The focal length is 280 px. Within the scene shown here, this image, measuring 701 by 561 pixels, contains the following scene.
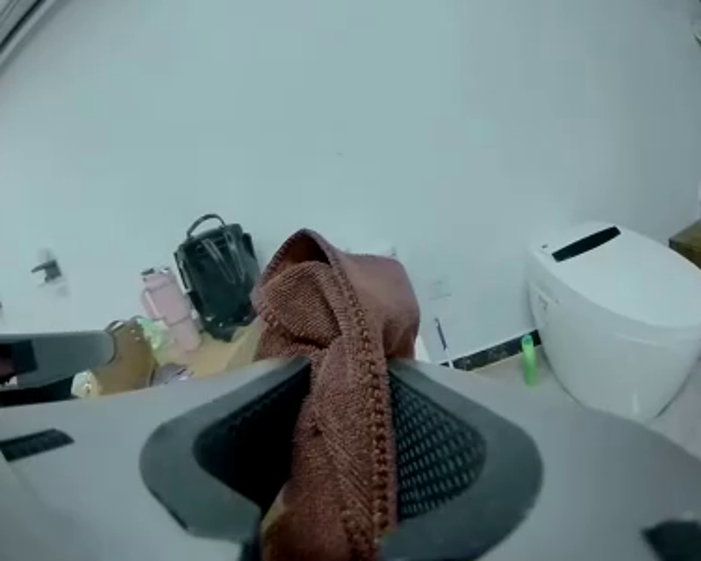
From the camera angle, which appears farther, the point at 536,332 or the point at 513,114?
the point at 536,332

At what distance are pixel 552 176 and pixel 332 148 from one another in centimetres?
86.1

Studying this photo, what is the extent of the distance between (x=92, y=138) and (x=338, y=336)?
1.50 m

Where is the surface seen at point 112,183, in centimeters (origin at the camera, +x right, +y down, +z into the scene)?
(-102.5, -36.3, 93.7)

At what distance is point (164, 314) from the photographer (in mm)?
733

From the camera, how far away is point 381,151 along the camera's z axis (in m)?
0.90

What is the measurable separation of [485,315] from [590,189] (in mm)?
689

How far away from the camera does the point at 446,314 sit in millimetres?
1120

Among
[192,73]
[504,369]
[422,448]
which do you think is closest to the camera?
[422,448]

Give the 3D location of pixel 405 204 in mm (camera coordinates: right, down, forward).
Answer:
(199, -268, 967)

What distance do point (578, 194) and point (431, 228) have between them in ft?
2.13

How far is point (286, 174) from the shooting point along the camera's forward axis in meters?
0.94

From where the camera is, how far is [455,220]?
3.223ft

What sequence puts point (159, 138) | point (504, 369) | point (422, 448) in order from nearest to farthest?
point (422, 448) → point (159, 138) → point (504, 369)

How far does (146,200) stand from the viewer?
96.3 centimetres

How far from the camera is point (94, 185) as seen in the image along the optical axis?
93.9 cm

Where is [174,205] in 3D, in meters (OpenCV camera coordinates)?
(-0.697, -0.267, 0.971)

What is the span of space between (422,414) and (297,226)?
38.44 inches

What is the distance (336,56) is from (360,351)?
105.4cm

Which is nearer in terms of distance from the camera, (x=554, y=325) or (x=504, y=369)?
(x=554, y=325)

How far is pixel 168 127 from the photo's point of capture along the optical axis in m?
0.86

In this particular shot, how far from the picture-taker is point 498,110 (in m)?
0.83
